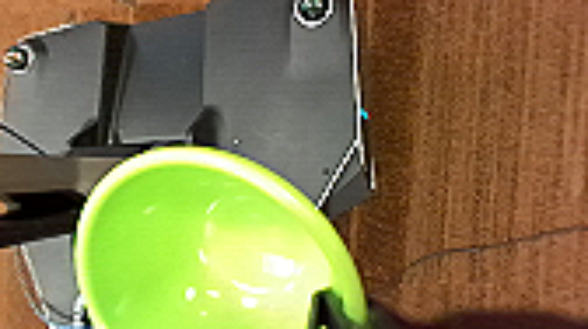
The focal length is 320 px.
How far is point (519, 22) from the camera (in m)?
0.630
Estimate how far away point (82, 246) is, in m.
0.136
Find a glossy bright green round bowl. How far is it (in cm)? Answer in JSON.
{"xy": [211, 250], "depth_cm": 16.6}
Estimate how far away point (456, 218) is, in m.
0.654
